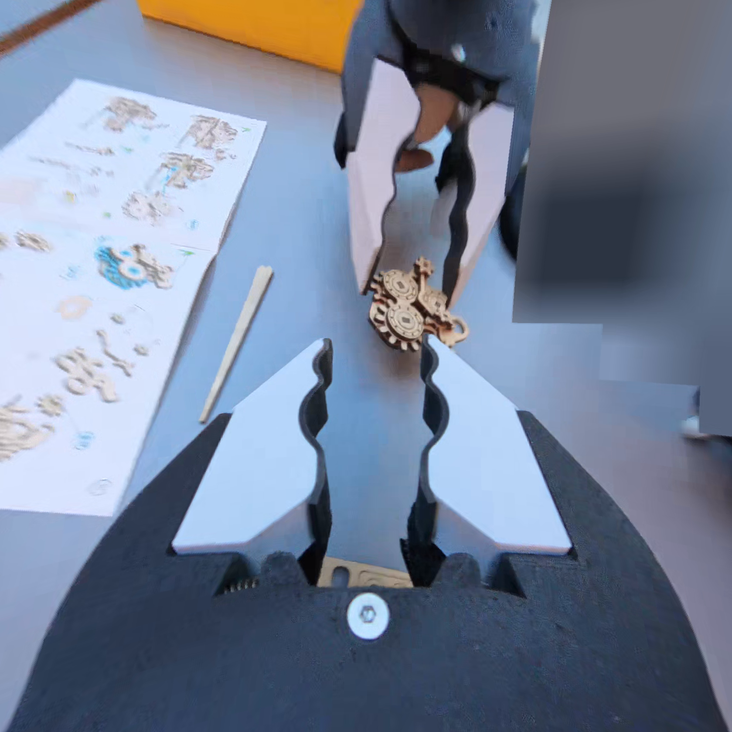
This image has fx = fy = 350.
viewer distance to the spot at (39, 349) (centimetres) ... 17
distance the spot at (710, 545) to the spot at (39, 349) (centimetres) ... 36
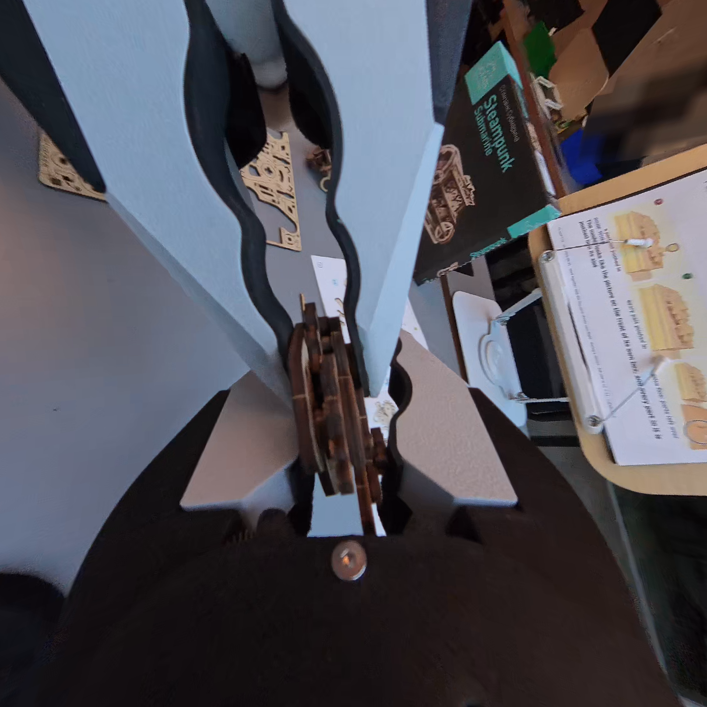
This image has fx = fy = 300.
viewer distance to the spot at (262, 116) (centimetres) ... 8
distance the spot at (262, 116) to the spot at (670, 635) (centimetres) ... 536
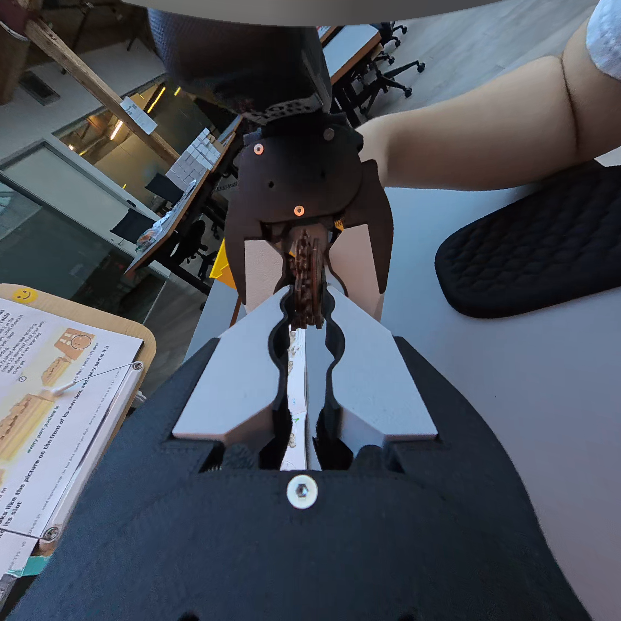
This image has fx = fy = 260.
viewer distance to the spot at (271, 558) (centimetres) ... 4
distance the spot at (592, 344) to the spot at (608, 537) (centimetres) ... 12
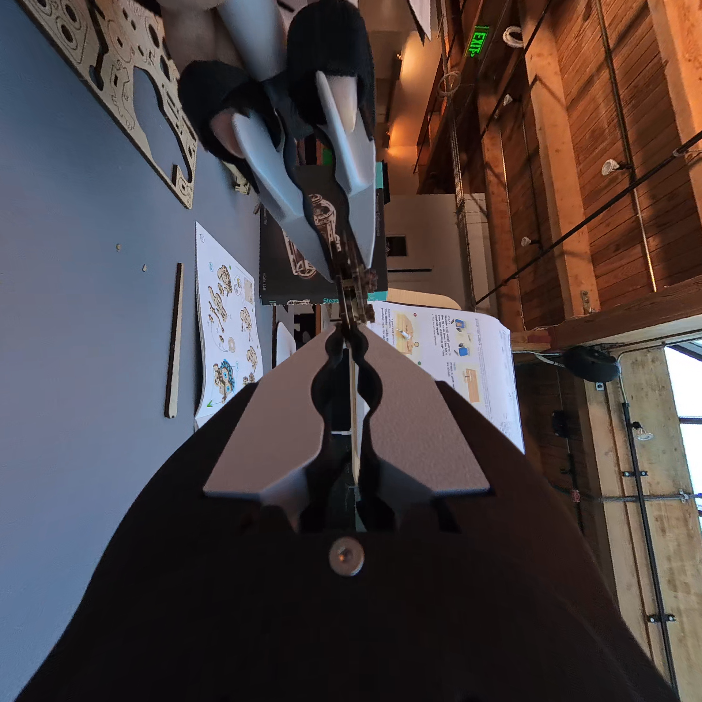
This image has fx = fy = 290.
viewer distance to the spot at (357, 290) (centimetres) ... 15
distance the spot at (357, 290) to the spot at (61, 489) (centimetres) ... 15
